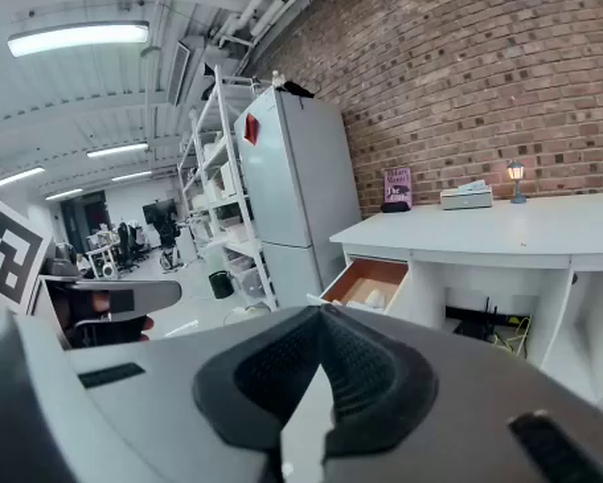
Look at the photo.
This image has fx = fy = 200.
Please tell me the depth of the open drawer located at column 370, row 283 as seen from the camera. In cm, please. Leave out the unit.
89.0
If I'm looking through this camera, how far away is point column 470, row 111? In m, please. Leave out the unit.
0.657
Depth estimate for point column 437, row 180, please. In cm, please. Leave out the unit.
92.9
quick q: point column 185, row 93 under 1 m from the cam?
no
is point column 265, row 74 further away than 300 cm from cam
no
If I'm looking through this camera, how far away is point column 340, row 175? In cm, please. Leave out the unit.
117.4
